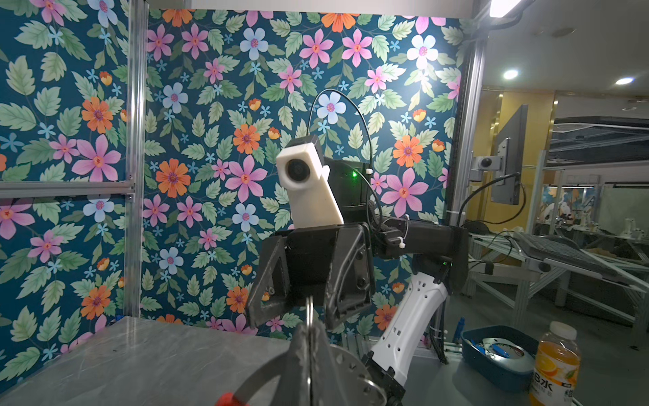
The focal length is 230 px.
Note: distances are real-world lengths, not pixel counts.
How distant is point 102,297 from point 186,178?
1.358ft

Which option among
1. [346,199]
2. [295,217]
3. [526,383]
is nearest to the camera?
[295,217]

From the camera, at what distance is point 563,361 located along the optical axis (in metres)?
0.499

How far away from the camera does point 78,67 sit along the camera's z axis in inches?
22.41

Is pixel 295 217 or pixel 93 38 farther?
pixel 93 38

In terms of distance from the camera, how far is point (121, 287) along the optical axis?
75.1 centimetres

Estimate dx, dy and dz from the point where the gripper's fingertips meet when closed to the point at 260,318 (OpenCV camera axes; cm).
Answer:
(-3.4, 2.2, 6.3)

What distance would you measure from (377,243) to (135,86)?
0.869 meters

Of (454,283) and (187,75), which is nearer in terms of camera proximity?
(454,283)

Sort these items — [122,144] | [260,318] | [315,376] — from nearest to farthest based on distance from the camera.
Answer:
[315,376] → [260,318] → [122,144]

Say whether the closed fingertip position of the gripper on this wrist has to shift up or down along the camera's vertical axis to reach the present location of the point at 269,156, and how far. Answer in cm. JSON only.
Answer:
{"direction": "up", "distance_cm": 19.6}

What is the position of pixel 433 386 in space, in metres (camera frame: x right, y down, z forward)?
(0.313, 0.431, 0.576)

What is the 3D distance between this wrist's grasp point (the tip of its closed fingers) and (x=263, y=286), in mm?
77

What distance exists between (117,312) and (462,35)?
132.8cm

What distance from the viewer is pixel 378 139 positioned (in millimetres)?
694

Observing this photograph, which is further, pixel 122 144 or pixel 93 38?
pixel 122 144

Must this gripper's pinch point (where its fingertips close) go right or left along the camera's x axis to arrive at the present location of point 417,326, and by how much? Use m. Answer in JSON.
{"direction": "right", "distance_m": 0.200}

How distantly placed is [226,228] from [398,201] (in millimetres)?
562

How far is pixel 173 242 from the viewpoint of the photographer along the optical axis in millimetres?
772

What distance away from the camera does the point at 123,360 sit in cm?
56.7

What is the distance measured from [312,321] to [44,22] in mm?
826

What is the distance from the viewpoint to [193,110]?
734 mm

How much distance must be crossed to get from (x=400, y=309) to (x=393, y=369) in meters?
0.098

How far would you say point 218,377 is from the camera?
548mm

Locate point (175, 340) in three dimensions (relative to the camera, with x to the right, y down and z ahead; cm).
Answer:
(-38.7, 36.2, 64.8)

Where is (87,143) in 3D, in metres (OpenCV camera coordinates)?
(-0.600, -0.155, 0.607)

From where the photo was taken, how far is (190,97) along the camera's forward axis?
2.400 ft
